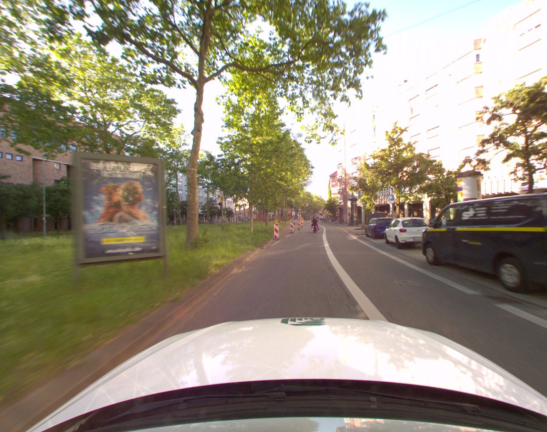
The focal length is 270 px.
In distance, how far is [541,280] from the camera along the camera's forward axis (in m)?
4.29

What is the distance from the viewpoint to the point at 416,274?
264 inches

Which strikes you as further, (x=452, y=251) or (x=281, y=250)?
(x=281, y=250)

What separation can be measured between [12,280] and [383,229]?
55.3 feet

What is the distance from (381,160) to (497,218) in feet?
59.0

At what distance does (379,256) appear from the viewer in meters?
9.95

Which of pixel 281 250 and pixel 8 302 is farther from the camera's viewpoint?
pixel 281 250

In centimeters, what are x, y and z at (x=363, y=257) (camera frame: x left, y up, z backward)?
(-339, -154, -972)

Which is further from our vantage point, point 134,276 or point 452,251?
point 452,251

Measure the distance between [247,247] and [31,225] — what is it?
1804 inches

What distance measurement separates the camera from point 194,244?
9.29m

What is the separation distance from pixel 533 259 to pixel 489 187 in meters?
29.4

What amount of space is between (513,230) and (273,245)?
1151 centimetres

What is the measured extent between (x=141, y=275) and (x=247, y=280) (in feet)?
7.37

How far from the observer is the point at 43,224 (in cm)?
4938

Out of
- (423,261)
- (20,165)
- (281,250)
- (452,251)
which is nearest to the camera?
(452,251)

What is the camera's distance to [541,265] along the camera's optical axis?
4.27m

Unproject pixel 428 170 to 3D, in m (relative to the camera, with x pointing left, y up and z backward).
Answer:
(-13.41, 3.91, -21.94)

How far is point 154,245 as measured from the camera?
217 inches

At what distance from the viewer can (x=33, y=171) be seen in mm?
48963

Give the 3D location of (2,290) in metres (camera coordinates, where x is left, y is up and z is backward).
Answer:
(4.37, -1.19, -4.81)

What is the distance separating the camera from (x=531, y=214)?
14.8ft

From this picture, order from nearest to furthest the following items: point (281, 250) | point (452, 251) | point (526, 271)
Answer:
point (526, 271) → point (452, 251) → point (281, 250)
